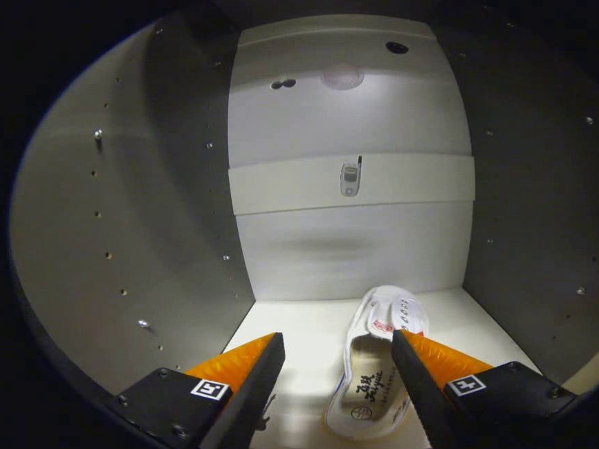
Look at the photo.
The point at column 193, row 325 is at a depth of 187 mm.
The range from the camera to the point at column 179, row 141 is 195 mm.
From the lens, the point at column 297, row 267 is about 317 mm away.
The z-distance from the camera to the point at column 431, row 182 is 251 mm.
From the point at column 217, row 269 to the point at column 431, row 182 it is 296 mm.
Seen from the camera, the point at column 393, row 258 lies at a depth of 287 mm.
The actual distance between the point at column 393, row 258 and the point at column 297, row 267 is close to 136 mm.
